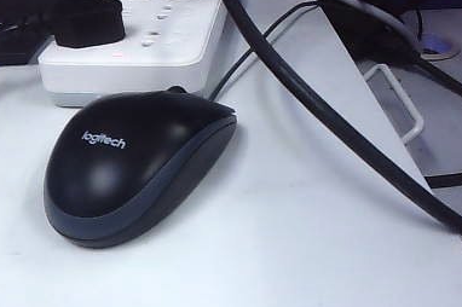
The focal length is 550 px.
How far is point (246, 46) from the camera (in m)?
0.374
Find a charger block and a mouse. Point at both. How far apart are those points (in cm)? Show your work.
Charger block: pixel (166, 51), depth ~ 29.8 cm
Mouse: pixel (133, 151), depth ~ 21.4 cm
Gap in the image plane ~ 6.1 cm
Depth gap = 29.8 - 21.4 = 8.4 cm
Total distance = sqrt(gap in the image plane**2 + depth gap**2) = sqrt(6.1**2 + 8.4**2) = 10.4 cm
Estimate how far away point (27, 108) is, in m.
0.314
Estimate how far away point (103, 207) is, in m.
0.209
